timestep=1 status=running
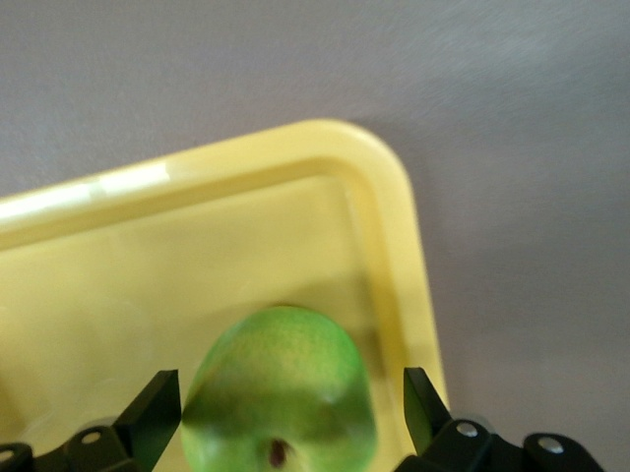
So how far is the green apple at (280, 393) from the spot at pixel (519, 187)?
~139 mm.
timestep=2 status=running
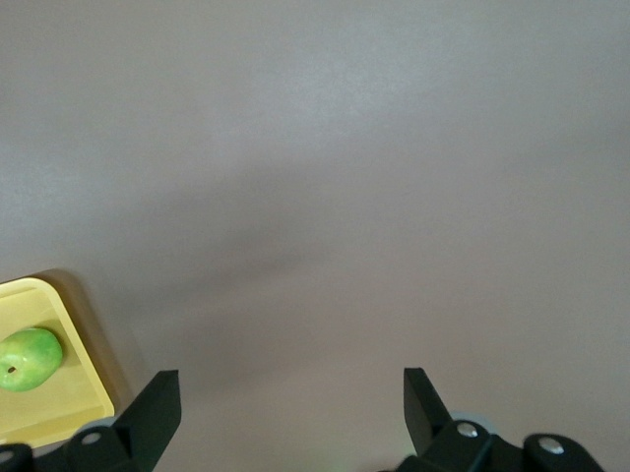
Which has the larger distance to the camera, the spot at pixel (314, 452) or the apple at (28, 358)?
The spot at pixel (314, 452).
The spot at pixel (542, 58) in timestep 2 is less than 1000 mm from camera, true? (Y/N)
Y.
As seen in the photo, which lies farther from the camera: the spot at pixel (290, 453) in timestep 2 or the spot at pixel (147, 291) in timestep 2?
The spot at pixel (290, 453) in timestep 2.
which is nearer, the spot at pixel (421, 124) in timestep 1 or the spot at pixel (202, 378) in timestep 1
The spot at pixel (202, 378) in timestep 1.
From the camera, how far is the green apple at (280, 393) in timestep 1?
~130 mm.
